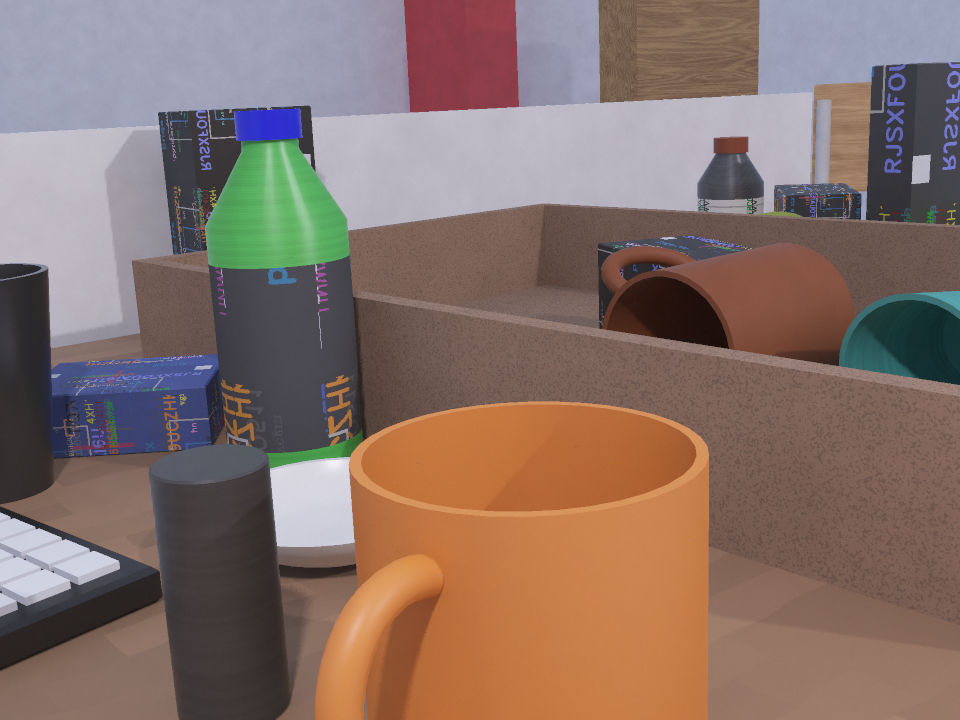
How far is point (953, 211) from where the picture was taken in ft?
2.696

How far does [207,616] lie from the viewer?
295mm

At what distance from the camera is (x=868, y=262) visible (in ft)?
2.490

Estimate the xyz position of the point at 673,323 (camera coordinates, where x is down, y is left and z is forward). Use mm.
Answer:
(-20, -107, 603)

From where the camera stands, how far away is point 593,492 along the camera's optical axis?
0.317 metres

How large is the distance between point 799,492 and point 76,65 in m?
3.586

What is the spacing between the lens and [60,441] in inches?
21.82

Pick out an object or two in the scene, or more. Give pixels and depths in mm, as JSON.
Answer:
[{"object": "bottle", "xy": [283, 300], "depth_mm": 486}, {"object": "cylinder", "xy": [221, 582], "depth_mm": 293}]

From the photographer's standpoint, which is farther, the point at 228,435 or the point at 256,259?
the point at 228,435

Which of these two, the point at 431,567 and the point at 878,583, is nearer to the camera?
the point at 431,567

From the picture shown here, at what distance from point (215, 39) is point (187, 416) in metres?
3.386

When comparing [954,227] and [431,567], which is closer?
[431,567]

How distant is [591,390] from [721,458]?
0.065m

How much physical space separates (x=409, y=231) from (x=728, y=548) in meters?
0.515

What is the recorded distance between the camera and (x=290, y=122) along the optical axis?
49.0 centimetres

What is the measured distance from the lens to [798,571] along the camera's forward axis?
388 mm

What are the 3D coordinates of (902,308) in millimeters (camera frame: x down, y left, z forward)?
(-25, -203, 522)

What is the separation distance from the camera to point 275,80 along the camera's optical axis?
3771 mm
